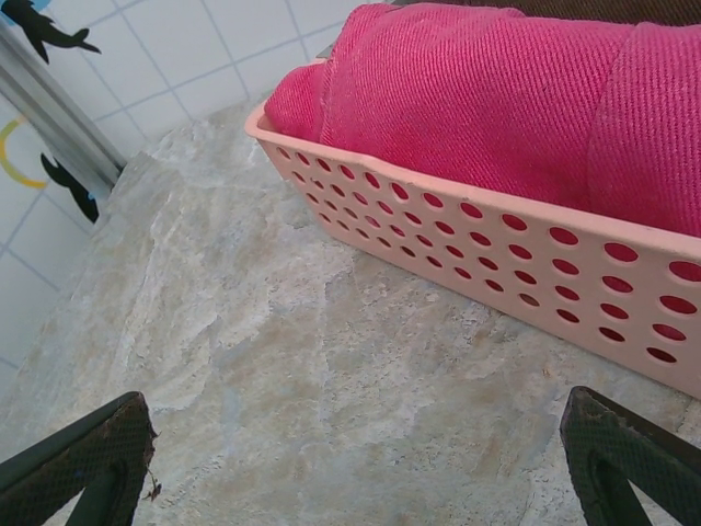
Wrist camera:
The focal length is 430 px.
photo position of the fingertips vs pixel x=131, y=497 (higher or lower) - higher
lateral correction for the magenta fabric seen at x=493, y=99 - right
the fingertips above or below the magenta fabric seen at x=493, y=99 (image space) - below
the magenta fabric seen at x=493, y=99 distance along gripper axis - 6.6 centimeters
